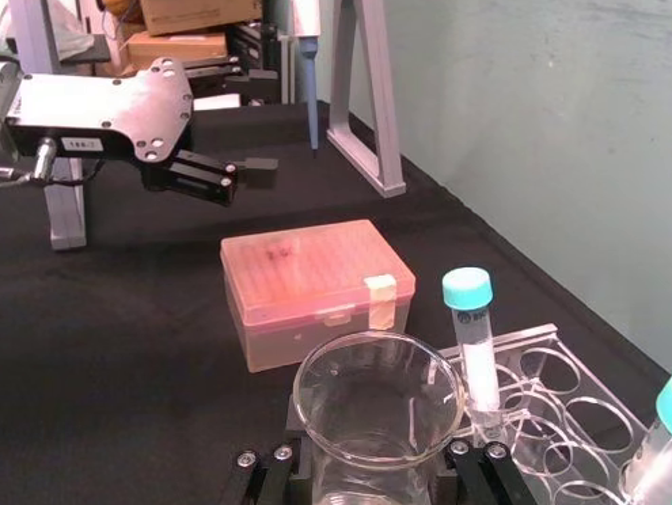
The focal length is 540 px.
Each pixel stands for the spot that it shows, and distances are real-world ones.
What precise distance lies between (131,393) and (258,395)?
0.077 metres

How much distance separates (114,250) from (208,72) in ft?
0.635

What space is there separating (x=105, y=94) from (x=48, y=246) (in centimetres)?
20.4

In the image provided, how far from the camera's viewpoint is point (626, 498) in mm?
218

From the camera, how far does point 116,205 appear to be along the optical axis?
19.95 inches

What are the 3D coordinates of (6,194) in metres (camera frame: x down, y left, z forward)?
(-0.056, 0.316, 0.512)

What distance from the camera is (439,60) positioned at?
0.981 meters

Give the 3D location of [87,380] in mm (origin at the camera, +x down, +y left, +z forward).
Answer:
(79, 154, 336)

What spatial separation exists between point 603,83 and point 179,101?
0.584 metres

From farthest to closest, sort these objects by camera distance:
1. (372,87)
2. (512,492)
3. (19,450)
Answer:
(372,87) > (19,450) > (512,492)

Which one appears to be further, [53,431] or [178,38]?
[178,38]

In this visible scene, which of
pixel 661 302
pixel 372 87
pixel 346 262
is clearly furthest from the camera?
pixel 661 302

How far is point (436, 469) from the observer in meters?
0.134

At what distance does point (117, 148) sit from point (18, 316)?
16.4 cm

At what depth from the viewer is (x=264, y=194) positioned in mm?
544

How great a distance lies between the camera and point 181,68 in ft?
1.048

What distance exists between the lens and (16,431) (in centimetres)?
30.4

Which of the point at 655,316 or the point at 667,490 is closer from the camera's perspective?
the point at 667,490

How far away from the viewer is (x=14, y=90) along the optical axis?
29.3 centimetres

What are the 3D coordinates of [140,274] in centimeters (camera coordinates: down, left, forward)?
(1.7, 15.4, 42.5)

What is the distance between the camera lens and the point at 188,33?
1.618 metres

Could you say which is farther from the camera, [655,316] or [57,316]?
[655,316]

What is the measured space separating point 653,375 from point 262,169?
11.66 inches
